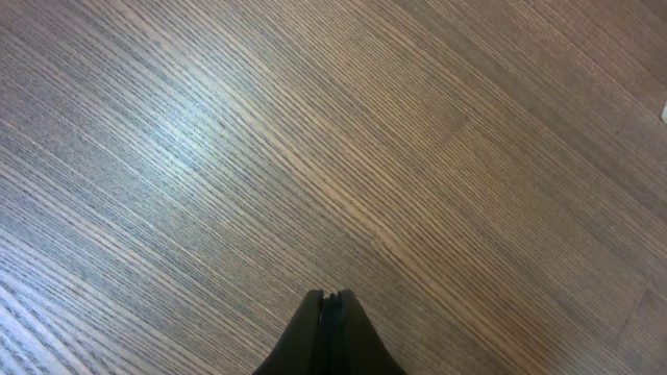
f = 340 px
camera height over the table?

0.177 m

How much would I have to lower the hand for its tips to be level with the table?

0.080 m

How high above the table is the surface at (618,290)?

0.000 m

